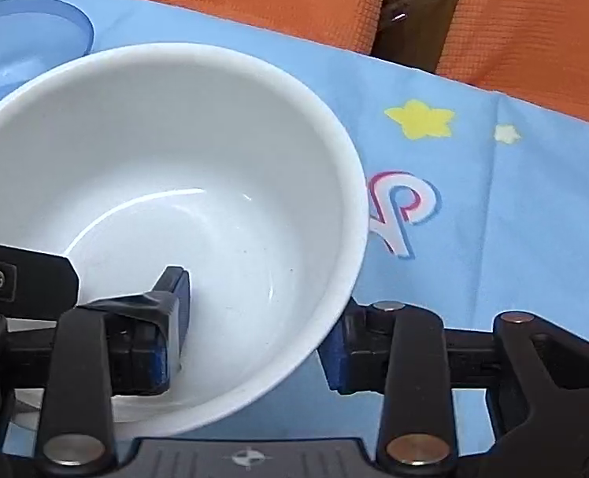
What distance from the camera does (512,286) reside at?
0.835 ft

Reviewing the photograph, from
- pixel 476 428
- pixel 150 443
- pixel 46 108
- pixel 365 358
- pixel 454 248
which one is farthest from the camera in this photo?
pixel 454 248

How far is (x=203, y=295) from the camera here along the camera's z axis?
0.152m

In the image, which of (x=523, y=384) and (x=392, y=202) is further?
(x=392, y=202)

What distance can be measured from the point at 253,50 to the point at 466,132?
13.5 cm

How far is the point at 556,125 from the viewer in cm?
32.6

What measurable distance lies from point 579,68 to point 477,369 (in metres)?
0.722

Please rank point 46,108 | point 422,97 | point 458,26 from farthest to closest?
1. point 458,26
2. point 422,97
3. point 46,108

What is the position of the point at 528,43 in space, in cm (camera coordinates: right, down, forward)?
(30.3, -23.7, 67.8)

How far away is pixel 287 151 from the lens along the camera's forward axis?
0.471 ft

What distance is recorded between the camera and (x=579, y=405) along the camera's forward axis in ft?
0.219

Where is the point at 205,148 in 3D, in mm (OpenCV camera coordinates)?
(-25, -25, 161)

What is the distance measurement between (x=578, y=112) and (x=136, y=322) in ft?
2.478

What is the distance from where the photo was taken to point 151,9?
0.359m

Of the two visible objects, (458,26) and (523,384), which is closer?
(523,384)

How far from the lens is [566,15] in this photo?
25.40 inches

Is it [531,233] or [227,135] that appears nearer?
[227,135]

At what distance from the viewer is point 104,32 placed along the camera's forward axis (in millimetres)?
339

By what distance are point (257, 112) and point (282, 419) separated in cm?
11.7

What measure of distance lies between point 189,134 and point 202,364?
2.49 inches

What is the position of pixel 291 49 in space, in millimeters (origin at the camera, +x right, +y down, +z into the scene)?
(-1, -115, 346)

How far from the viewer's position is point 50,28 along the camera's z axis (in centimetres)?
30.0
